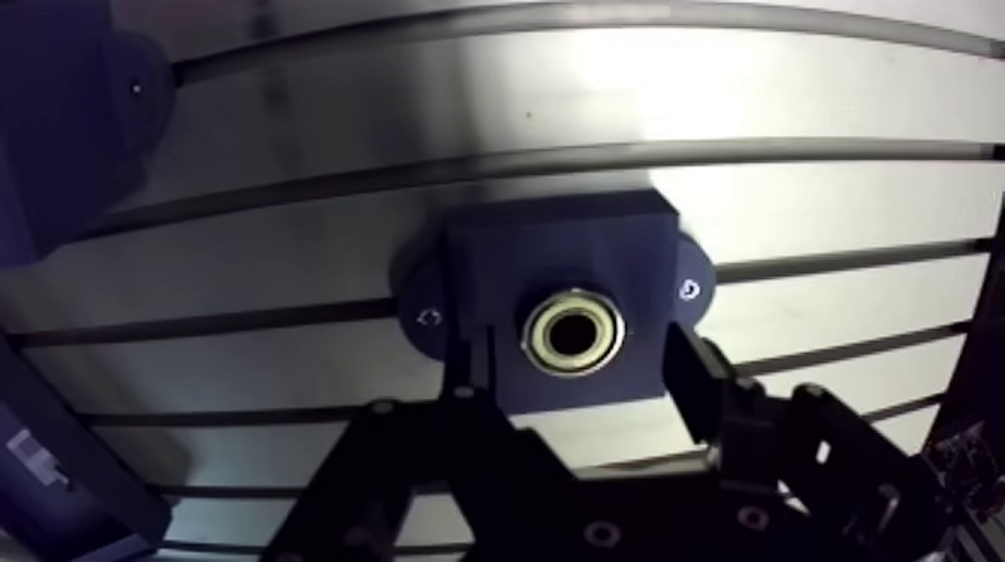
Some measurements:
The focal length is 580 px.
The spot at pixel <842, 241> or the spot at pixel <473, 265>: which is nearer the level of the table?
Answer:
spot at pixel <842, 241>
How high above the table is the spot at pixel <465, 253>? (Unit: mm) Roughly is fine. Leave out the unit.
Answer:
22
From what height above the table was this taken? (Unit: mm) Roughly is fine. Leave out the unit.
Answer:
188
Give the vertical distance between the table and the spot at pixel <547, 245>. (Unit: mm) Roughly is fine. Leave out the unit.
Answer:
23
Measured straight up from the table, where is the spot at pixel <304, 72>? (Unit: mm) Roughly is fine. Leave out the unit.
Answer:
0
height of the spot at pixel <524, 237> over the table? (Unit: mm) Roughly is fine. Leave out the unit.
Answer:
23
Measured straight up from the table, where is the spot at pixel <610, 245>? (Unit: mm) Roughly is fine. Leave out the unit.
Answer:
24
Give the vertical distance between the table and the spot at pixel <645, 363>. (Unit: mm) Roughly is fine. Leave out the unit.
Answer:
25
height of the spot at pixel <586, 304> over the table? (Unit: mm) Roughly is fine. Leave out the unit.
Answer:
31
